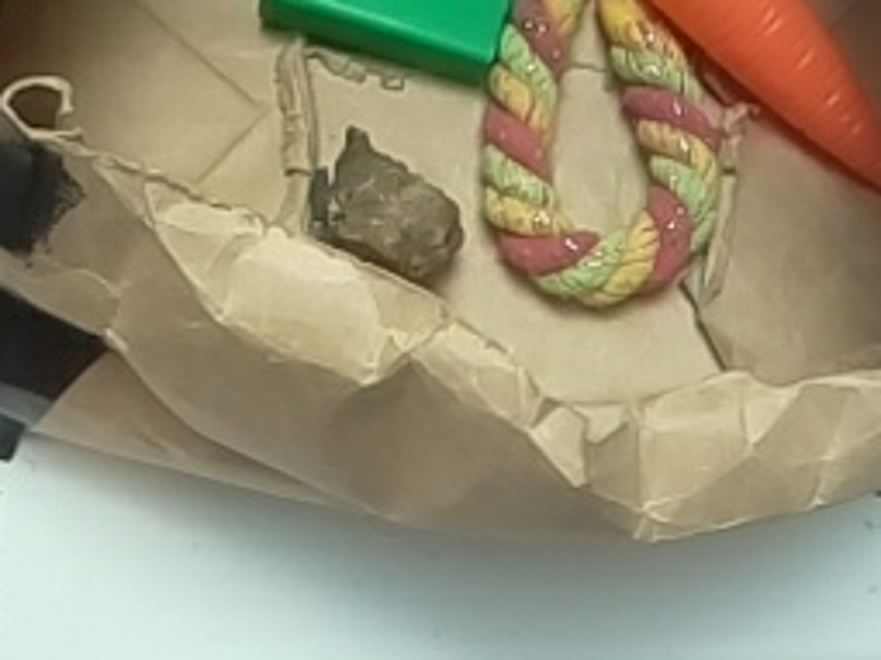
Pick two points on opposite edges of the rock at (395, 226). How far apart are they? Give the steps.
True span: about 4.1 cm
Opposite edges: (320, 170), (450, 267)
Span in the image = sqrt((450 - 320)^2 + (267 - 170)^2) = 162 px
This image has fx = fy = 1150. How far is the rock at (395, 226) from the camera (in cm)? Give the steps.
Distance from the camera = focal length * true span / span in the image = 1150 * 4.1 / 162 = 29.1 cm
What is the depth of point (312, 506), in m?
0.28
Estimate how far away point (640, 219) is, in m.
0.28
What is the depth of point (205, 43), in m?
0.30
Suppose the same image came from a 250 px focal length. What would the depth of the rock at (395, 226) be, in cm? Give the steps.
Distance from the camera = focal length * true span / span in the image = 250 * 4.1 / 162 = 6.3 cm
